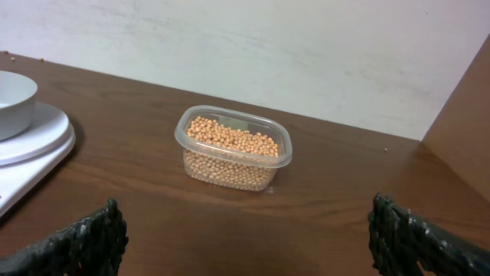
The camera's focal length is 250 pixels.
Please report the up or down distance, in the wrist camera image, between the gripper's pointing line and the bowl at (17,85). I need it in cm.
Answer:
0.2 cm up
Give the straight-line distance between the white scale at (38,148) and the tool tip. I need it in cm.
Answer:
29.6 cm
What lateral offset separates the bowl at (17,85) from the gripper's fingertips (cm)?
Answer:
28.0 cm left
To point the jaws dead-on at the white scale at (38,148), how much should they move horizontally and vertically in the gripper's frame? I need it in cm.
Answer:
23.3 cm left, 5.7 cm down
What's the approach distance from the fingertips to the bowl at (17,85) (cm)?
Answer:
23.0 cm
